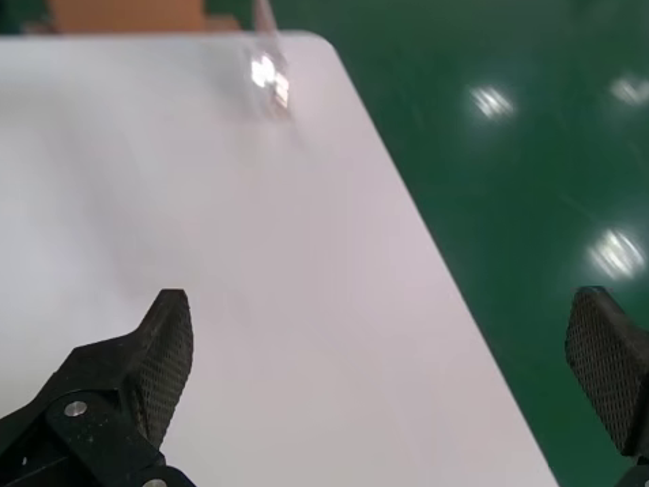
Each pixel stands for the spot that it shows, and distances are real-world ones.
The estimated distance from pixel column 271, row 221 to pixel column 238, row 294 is 7.2 centimeters.
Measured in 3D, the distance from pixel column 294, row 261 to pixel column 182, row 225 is 9.1 centimeters.
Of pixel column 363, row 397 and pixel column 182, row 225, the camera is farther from pixel column 182, row 225.
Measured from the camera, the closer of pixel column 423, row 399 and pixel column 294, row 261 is pixel column 423, row 399.
